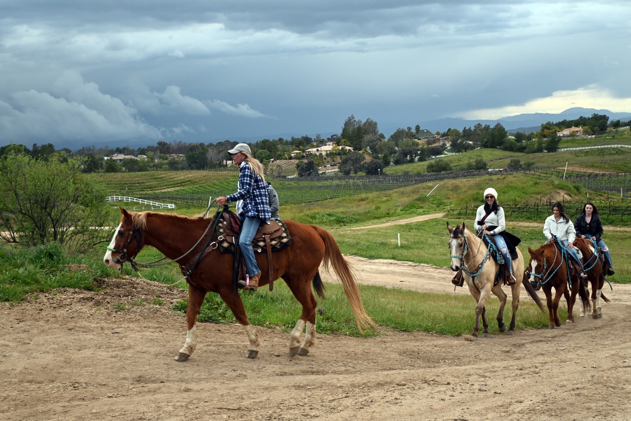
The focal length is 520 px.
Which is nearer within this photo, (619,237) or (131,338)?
(131,338)

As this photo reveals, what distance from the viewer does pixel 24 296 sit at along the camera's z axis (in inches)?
394

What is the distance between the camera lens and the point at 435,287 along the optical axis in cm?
1927

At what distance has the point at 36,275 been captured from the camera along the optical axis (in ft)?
35.1

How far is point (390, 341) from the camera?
10227 mm

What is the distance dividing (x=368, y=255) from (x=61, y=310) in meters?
18.3

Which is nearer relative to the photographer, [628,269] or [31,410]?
[31,410]

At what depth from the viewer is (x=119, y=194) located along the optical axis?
74.9 meters

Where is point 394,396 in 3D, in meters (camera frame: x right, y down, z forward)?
(0.98, 2.30, 6.50)

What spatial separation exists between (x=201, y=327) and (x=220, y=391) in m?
3.44

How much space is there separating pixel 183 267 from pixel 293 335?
6.89 ft

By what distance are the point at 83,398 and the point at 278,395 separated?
2.32 m

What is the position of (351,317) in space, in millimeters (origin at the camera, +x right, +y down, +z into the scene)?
(789, 2328, 11414)

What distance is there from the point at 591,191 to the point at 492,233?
46112 mm

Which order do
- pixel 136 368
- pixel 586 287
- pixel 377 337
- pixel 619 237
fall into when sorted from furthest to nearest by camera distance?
pixel 619 237 > pixel 586 287 > pixel 377 337 > pixel 136 368

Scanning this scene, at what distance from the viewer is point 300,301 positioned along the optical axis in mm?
8922

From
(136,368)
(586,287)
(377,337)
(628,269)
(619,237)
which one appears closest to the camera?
(136,368)

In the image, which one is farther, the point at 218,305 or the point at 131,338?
the point at 218,305

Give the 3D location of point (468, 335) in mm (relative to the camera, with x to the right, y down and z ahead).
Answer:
(3233, 2634, 11078)

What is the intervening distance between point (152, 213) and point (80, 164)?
54.7ft

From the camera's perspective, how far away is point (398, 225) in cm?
3988

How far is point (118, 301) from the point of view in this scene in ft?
34.1

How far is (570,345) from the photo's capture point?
10.4 metres
